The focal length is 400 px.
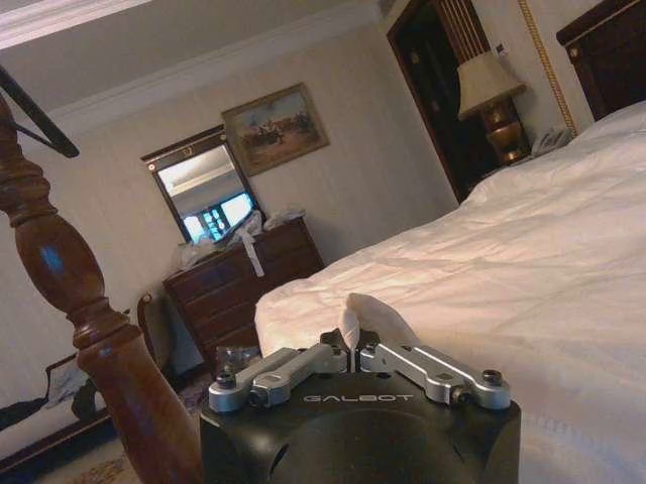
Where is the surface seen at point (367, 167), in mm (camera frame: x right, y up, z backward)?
(395, 759, -3782)

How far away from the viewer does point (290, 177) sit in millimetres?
3630

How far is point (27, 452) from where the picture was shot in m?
2.54

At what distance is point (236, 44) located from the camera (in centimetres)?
349.9

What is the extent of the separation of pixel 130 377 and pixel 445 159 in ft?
12.10

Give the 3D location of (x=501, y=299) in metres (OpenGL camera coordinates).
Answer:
(0.279, -0.084, -0.635)

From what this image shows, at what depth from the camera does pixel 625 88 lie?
1.97m

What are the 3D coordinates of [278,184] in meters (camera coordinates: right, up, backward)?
(-0.436, 0.577, -3.605)

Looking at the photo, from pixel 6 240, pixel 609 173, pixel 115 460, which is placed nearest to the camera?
pixel 609 173

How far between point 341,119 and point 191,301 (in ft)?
6.95

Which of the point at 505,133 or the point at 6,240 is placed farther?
the point at 6,240

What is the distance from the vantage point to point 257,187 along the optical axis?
11.704 feet

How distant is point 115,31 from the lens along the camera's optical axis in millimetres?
2594

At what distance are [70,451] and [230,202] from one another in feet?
7.46

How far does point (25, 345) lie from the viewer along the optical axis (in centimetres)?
319.6

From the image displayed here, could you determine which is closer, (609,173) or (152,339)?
(609,173)

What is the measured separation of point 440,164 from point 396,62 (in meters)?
1.08

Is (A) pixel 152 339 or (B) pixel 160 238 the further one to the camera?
(B) pixel 160 238

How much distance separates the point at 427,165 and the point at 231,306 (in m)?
2.29

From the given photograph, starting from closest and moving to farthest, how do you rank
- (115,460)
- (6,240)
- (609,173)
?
(609,173)
(115,460)
(6,240)

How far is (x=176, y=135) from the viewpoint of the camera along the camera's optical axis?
342.0cm

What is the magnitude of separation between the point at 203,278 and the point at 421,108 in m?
2.53

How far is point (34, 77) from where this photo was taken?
8.761 feet
